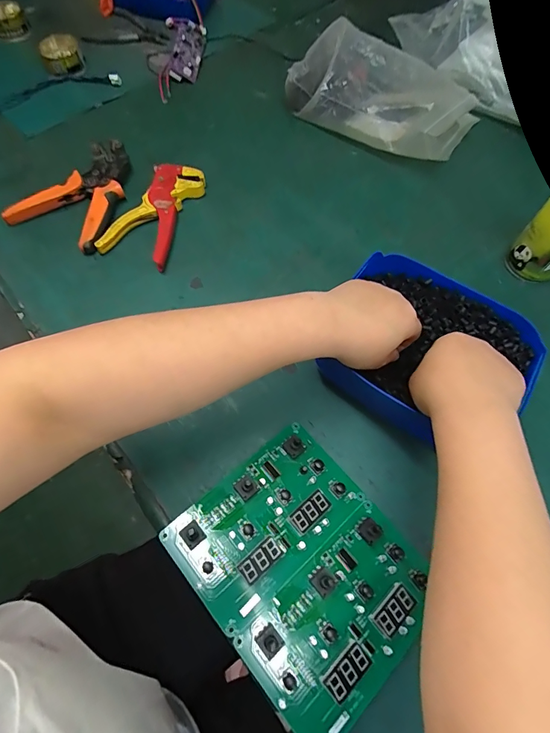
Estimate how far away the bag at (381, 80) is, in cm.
58.0
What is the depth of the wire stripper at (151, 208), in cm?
50.9
